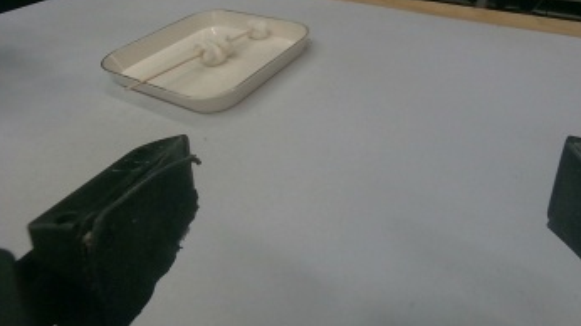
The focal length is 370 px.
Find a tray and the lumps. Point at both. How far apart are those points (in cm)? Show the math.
Tray: pixel (220, 99), depth: about 27.1 cm
Lumps: pixel (212, 51), depth: about 35.1 cm
Difference across the image: about 6.3 cm
Depth difference = 35.1 - 27.1 = 8.0 cm
Total distance = sqrt(difference across the image^2 + depth difference^2) = sqrt(6.3^2 + 8.0^2) = 10.2 cm
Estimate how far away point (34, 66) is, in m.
0.363
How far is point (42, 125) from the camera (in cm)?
28.1
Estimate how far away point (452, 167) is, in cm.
22.4
